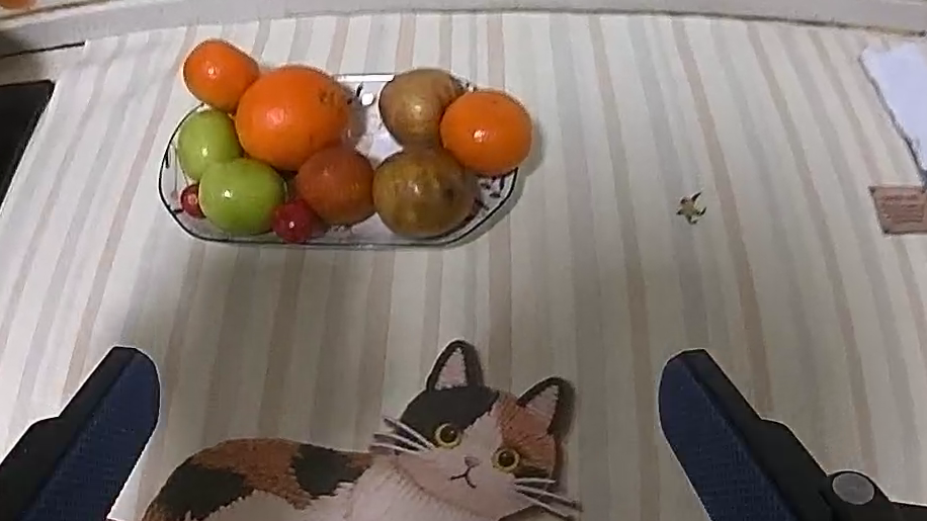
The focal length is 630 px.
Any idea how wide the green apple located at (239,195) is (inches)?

To fit around the green apple located at (239,195), the fingers should spread 2.2 in.

